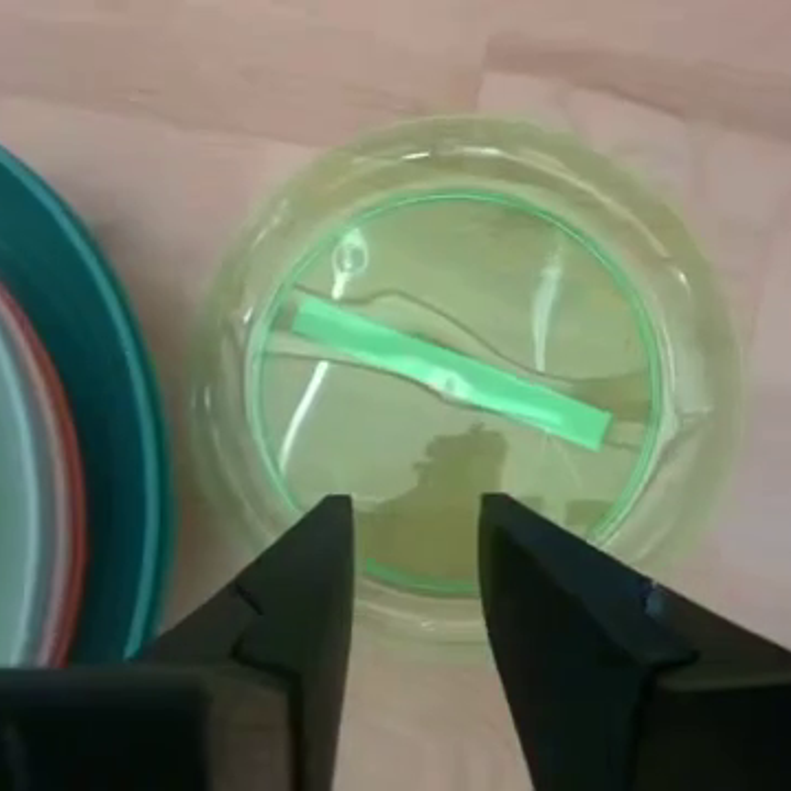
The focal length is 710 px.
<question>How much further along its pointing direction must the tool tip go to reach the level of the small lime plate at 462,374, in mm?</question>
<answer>Approx. 109 millimeters.</answer>
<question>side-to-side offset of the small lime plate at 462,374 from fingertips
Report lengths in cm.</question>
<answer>Close to 2.6 centimeters to the right.</answer>
